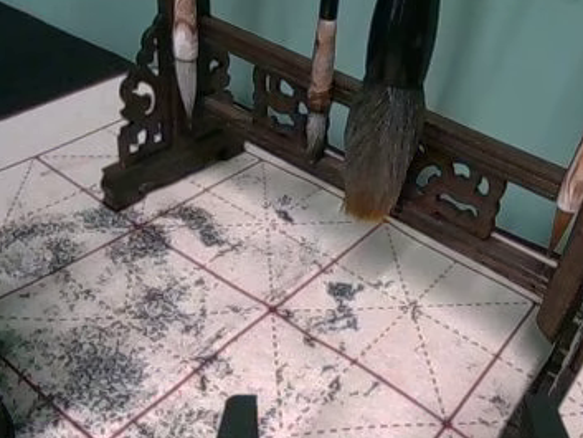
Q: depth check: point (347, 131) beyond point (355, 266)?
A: No.
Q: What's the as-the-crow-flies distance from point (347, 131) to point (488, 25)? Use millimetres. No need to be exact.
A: 130 millimeters.
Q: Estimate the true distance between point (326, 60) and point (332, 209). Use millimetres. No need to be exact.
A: 127 millimeters.
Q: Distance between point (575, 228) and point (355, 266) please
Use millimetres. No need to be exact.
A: 133 millimeters.
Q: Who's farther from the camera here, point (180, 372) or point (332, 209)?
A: Point (332, 209).
